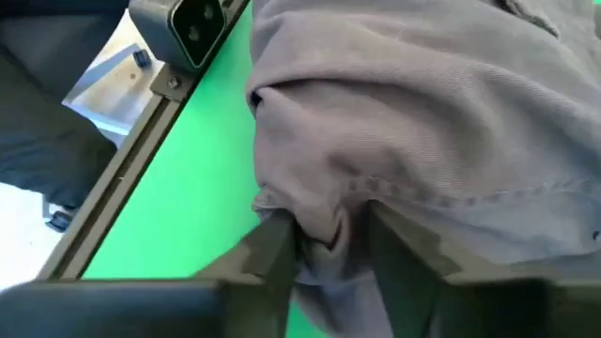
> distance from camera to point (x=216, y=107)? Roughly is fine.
Roughly 20 cm from the viewpoint.
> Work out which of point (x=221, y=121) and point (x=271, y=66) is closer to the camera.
Point (x=271, y=66).
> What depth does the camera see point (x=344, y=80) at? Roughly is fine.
Around 10 cm.
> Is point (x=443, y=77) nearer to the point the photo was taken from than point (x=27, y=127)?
Yes.
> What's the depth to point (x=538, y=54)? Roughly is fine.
Somewhere near 11 cm.
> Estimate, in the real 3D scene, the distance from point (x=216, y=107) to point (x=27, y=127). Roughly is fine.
Approximately 43 cm.
